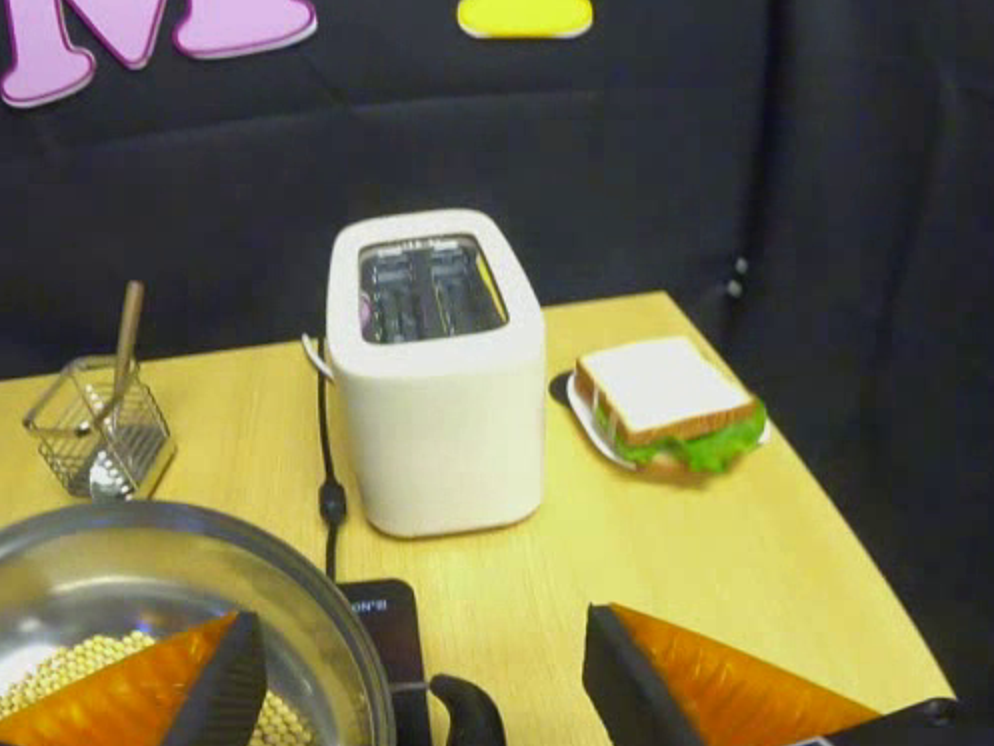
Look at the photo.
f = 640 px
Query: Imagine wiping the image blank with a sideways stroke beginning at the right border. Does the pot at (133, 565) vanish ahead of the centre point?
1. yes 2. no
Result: 2
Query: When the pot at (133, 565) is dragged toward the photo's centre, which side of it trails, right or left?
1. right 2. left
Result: 2
